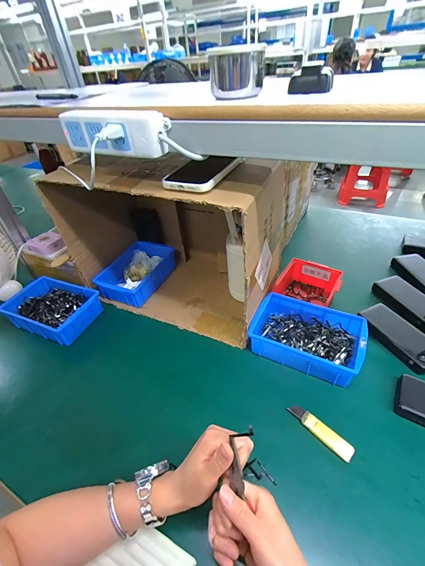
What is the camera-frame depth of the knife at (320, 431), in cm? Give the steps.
Edge pixels: (287, 406), (351, 459)
True size across the view ≈ 13.2 cm
Apparent size = √((351 − 287)² + (459 − 406)²) = 83 px
Focal length ≈ 270 px
Distance from the camera = focal length × true size / apparent size = 270 × 13.2 / 83 = 42.9 cm
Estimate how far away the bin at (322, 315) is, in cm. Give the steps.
Edge pixels: (251, 319), (365, 357)
True size across the view ≈ 23.9 cm
Apparent size = √((365 − 251)² + (357 − 319)²) = 120 px
Distance from the camera = focal length × true size / apparent size = 270 × 23.9 / 120 = 53.8 cm
